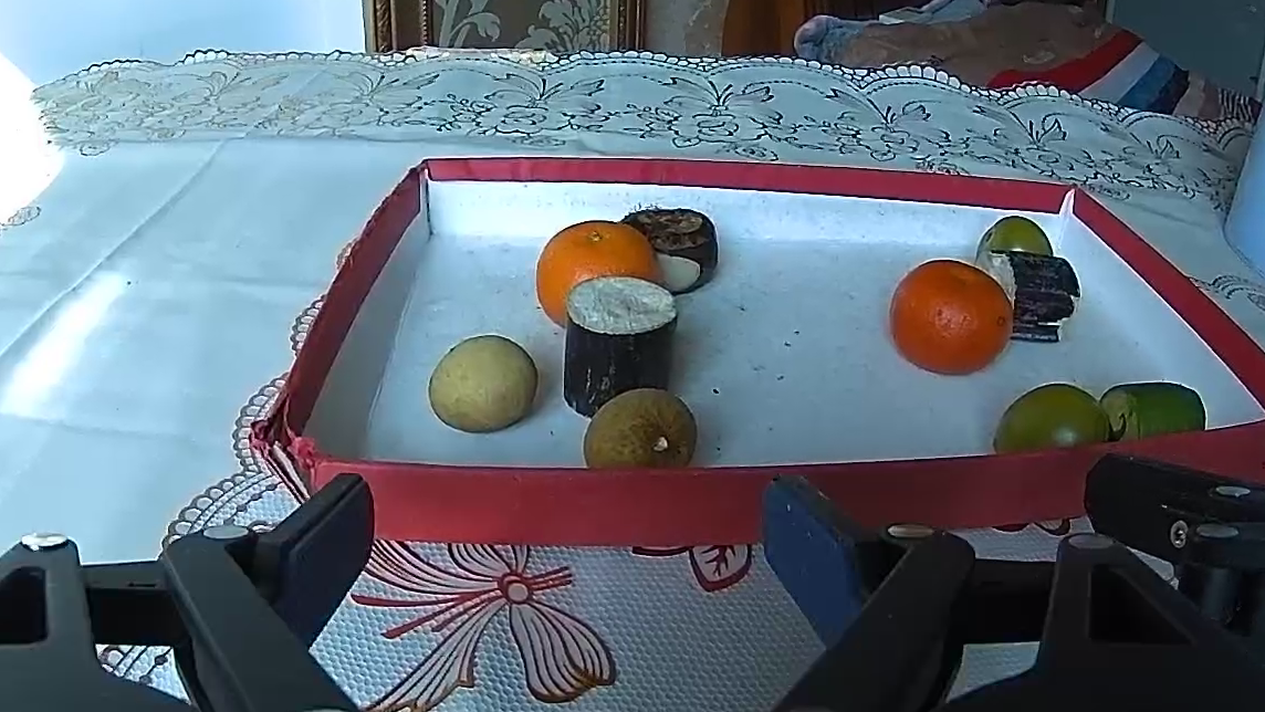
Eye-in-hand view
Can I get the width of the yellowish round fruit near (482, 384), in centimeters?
Around 3.2 cm
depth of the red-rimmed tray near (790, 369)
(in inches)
Around 10.8 in
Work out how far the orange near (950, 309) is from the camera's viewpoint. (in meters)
Around 0.259 m
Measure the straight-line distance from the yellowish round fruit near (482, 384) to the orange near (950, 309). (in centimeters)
Around 15.7 cm
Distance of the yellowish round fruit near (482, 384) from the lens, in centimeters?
Around 23.5 cm
